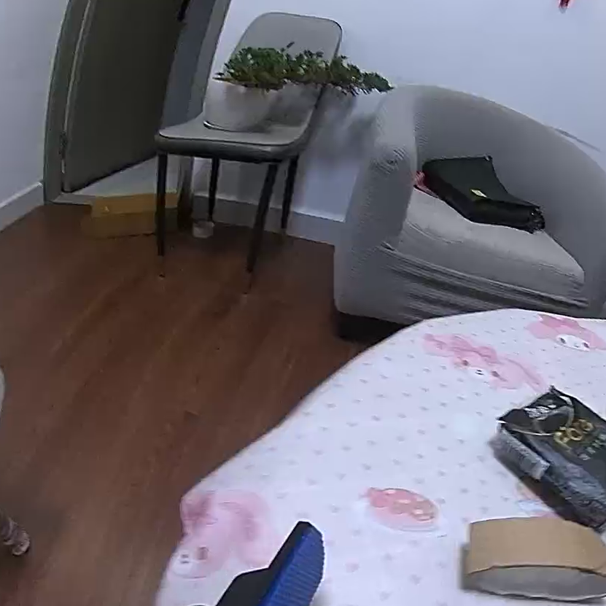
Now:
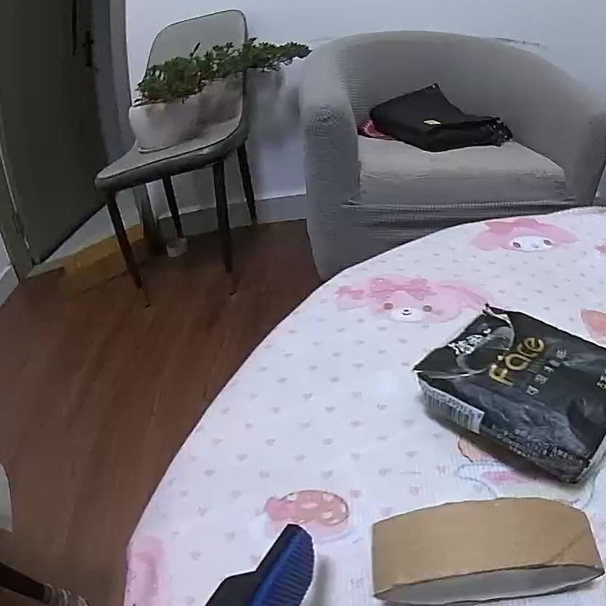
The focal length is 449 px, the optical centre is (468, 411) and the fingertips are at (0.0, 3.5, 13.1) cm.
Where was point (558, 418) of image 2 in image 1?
[600, 480]
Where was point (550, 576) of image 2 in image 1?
[585, 584]
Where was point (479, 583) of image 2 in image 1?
[536, 581]
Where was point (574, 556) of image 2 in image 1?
out of view
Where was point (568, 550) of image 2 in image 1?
[604, 567]
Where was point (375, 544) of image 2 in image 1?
[473, 536]
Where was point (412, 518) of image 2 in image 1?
[506, 524]
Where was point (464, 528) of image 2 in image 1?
[543, 536]
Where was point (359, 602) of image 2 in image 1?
[442, 581]
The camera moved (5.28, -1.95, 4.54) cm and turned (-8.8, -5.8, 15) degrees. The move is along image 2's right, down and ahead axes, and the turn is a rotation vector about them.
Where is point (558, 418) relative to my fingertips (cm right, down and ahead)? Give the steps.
Match in image 1: (600, 480)
Lens distortion: small
Corrected for the turn = (600, 480) rotated by (8.8, 5.8, -15) degrees = (655, 369)
Disparity in x = 655 - 558 = 97 px
Pixels from centre = 655 - 468 = 187 px
Depth = (focal length * move right - pixels from centre * move ahead) / disparity = (449 * 5.28 - 187 * 4.54) / 97 = (2370.72 - 848.98) / 97 = 1521.74 / 97 = 15.7 cm
Right of the camera = (x - centre x) * depth / focal length = (558 - 468) * 15.7 / 449 = 3.1 cm
Down from the camera = (y - centre y) * depth / focal length = (418 - 411) * 15.7 / 449 = 0.2 cm
Offset = (right, down, depth) - fingertips = (3.1, 0.2, 15.7) - (0.0, 3.5, 13.1) = (3.1, -3.3, 2.6) cm
Is that point where the fingertips would close? no
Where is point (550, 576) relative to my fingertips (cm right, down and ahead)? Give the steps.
Match in image 1: (585, 584)
Lens distortion: too large to triangulate
Depth ≈ 11.6 cm
Right of the camera ≈ 2.3 cm
Down from the camera ≈ 4.5 cm
Offset = (right, down, depth) - fingertips = (2.3, 4.5, 11.6) - (0.0, 3.5, 13.1) = (2.3, 1.0, -1.5) cm
Is that point where the fingertips would close? maybe
